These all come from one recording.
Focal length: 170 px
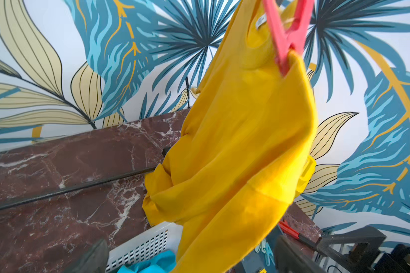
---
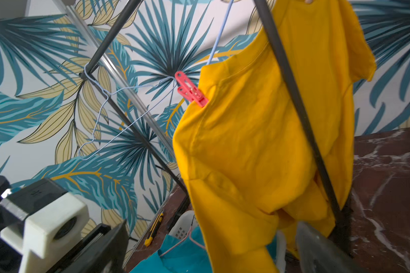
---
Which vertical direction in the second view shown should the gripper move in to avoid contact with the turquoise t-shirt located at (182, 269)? up
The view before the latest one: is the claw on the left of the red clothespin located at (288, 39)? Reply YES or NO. YES
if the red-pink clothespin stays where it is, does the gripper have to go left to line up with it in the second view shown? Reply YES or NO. YES
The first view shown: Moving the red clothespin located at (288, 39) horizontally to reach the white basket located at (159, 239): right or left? left
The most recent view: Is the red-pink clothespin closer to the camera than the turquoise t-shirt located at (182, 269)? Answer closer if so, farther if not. closer
